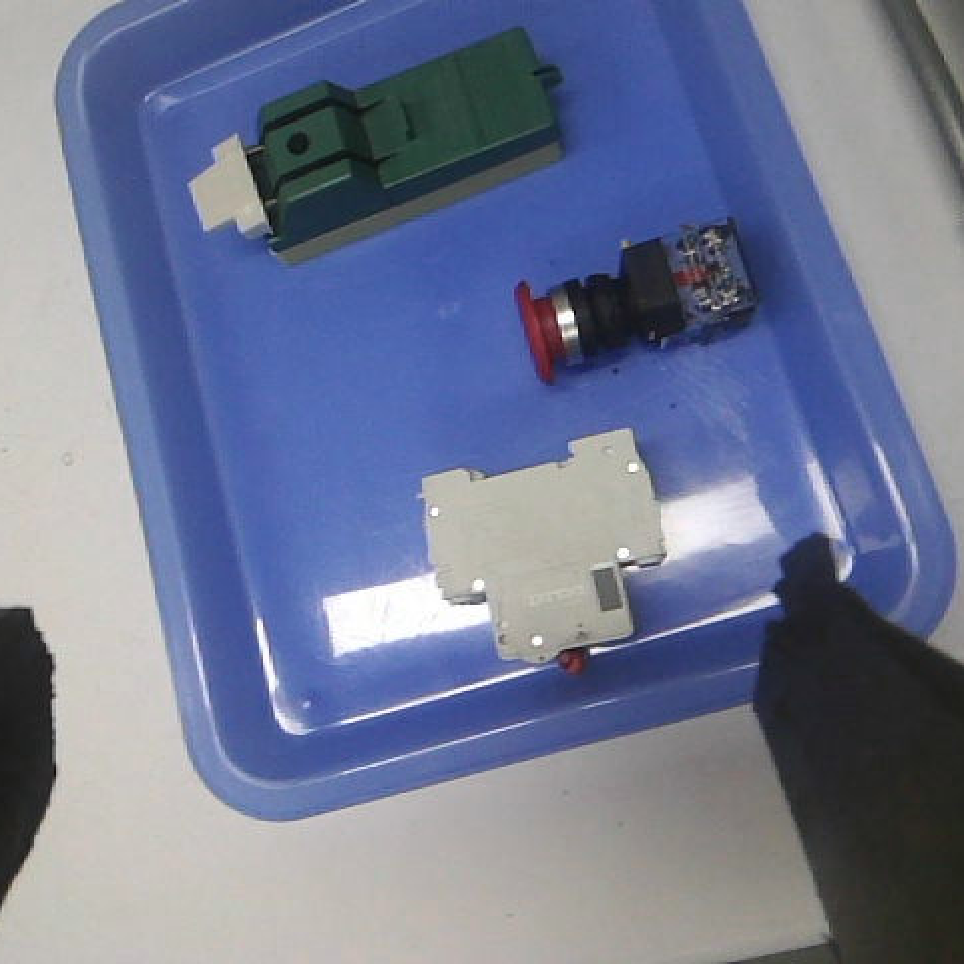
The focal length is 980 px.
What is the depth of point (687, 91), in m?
0.371
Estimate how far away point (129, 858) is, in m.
0.381
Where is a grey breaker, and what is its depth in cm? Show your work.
Position in the image: (547, 545)
Opposite edges: (439, 589), (662, 534)
Apparent size = sqrt((662 - 439)^2 + (589 - 534)^2) = 230 px
Physical size: about 7.4 cm
Distance = focal length * physical size / apparent size = 980 * 7.4 / 230 = 31.5 cm
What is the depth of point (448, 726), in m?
0.339
